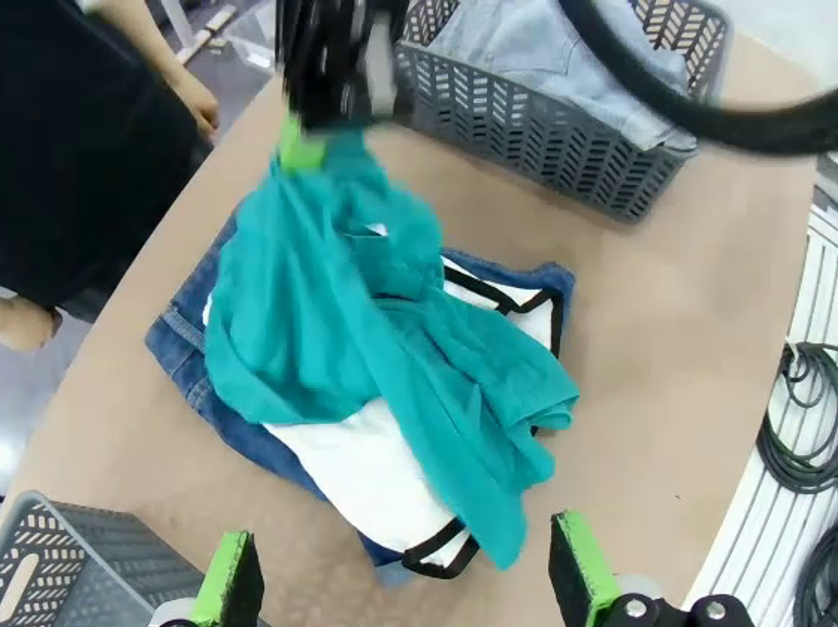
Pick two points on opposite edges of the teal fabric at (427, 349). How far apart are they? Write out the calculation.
Real span ≈ 27.9 cm
Edges: (234, 237), (562, 427)
Span in pixels = sqrt((562 - 234)^2 + (427 - 237)^2) = 379 px
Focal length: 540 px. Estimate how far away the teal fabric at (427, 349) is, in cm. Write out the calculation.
Distance from the camera = focal length * real span / span in pixels = 540 * 27.9 / 379 = 39.8 cm
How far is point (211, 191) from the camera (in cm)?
50.5
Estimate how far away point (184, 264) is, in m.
0.488
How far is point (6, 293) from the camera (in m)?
1.540
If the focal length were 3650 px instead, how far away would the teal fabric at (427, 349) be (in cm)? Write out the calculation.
Distance from the camera = focal length * real span / span in pixels = 3650 * 27.9 / 379 = 268.7 cm
